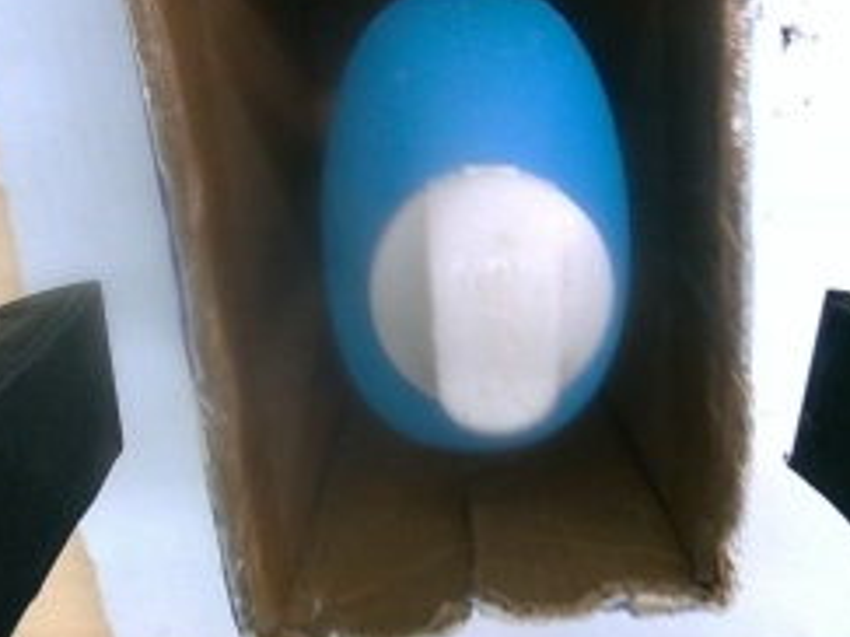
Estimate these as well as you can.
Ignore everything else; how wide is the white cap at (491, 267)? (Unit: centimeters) 4.0 centimeters
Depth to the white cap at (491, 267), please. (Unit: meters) 0.121 meters
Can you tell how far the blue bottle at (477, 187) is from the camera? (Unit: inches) 4.9 inches
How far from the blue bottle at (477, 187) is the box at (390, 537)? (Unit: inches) 3.5 inches
